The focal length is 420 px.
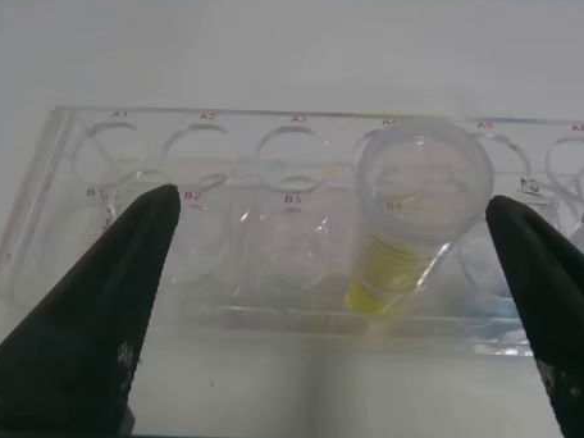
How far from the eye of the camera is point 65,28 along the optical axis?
310 millimetres

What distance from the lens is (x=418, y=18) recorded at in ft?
0.98

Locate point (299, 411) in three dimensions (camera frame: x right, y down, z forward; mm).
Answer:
(3, 86, 184)

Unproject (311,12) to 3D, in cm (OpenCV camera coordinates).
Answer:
(1.5, -15.3, 30.8)

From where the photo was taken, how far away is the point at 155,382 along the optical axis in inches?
7.58

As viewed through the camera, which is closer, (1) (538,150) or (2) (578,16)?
(1) (538,150)

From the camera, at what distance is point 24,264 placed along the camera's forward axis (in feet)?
0.73

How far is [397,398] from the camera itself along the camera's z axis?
184mm

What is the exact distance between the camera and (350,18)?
30.2 centimetres

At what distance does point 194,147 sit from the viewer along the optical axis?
255 millimetres

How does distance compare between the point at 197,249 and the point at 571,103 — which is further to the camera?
the point at 571,103

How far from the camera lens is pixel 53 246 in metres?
0.23

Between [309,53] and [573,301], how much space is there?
0.819 ft

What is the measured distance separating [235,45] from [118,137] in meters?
0.10

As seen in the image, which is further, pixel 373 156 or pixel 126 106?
pixel 126 106

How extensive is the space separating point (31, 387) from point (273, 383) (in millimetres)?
138

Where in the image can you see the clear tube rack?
(245, 197)

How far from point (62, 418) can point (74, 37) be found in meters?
0.32
